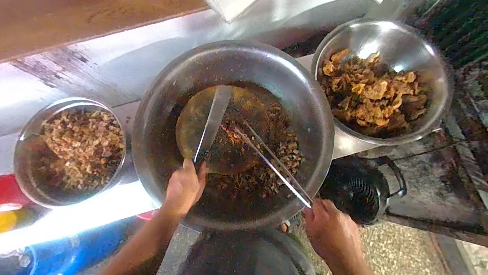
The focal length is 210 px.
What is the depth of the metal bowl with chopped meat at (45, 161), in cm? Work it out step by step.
Edges: (14, 151), (127, 151)
Actual size ≈ 34.2 cm
Size in pixels = 127 - 14 = 113 px
Depth = focal length × actual size / size in pixels = 210 × 34.2 / 113 = 63.6 cm
